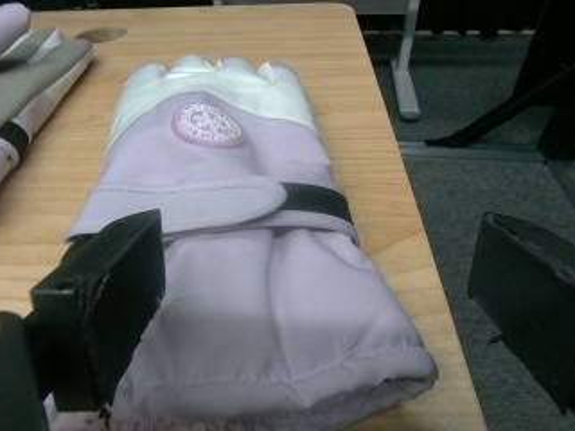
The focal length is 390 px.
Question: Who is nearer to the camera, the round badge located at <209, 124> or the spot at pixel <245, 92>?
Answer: the round badge located at <209, 124>

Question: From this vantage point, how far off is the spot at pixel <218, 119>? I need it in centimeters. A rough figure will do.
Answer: ~16cm

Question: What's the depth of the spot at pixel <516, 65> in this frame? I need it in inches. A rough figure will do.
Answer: ~68in

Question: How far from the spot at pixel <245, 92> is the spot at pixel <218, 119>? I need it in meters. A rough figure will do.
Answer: ~0.04m

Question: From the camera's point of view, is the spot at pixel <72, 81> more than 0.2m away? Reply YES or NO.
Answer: YES

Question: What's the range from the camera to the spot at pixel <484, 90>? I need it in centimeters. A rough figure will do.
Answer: ~154cm

